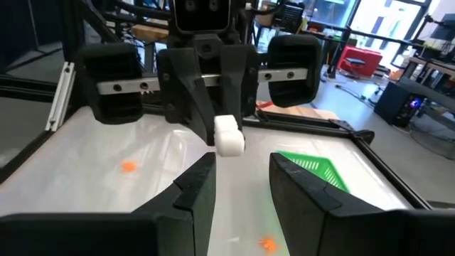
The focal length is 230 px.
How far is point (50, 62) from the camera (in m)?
2.798
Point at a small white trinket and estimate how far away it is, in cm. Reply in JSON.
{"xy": [229, 135], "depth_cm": 12.2}
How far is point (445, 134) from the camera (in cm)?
303.9
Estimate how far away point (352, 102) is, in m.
3.517
